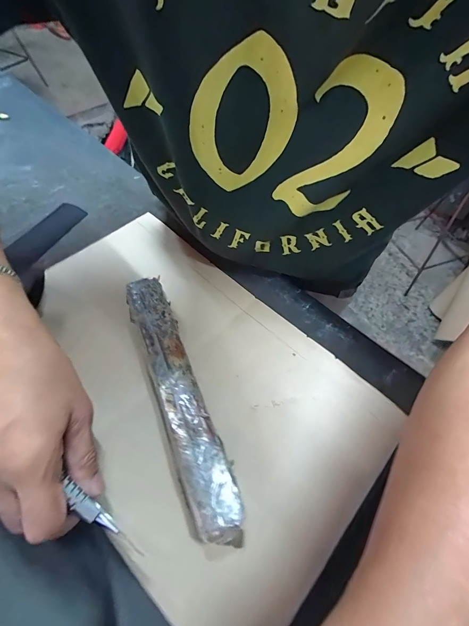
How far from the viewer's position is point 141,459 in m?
0.31

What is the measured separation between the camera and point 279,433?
0.31 meters

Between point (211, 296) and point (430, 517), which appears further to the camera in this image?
point (211, 296)

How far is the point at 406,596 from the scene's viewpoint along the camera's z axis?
13.4 cm

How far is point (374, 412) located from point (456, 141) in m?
0.24

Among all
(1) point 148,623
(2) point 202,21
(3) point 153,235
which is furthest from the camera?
(3) point 153,235

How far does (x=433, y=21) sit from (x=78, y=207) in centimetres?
44.3

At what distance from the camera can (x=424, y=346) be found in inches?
54.37

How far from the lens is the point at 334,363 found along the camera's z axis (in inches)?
13.16

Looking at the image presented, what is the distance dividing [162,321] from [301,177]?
0.638 ft

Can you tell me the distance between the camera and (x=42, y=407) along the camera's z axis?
20.1 cm

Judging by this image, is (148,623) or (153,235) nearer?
(148,623)

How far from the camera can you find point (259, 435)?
307mm

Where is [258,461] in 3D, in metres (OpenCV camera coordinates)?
(0.023, 0.143, 0.295)

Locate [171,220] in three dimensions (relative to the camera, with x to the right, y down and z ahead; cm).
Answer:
(-9.3, -13.6, 45.1)

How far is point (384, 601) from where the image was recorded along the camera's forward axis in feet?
0.45

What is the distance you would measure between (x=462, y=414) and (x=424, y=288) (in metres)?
1.68

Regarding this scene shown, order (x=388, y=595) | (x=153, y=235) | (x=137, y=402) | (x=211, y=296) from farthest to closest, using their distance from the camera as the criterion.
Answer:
1. (x=153, y=235)
2. (x=211, y=296)
3. (x=137, y=402)
4. (x=388, y=595)

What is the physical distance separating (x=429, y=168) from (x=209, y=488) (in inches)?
11.81

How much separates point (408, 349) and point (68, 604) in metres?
1.46

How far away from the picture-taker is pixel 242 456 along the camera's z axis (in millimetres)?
295

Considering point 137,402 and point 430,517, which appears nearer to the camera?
point 430,517

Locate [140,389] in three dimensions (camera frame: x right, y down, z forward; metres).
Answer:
(-0.105, 0.085, 0.343)
